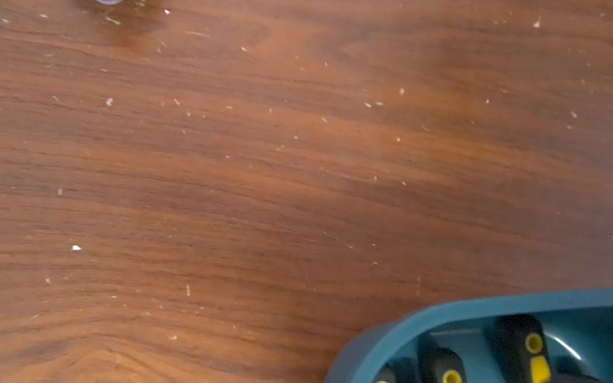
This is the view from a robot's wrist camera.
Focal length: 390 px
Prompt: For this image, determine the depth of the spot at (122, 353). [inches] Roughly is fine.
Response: roughly 7 in

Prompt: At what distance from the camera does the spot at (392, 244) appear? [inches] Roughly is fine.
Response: roughly 8 in

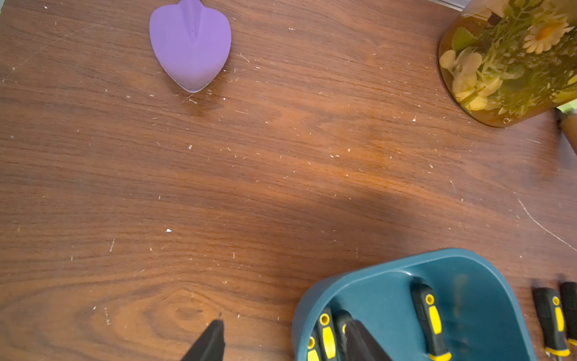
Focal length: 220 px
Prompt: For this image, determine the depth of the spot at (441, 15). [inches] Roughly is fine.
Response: roughly 12 in

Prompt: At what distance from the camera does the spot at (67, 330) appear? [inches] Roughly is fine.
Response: roughly 6 in

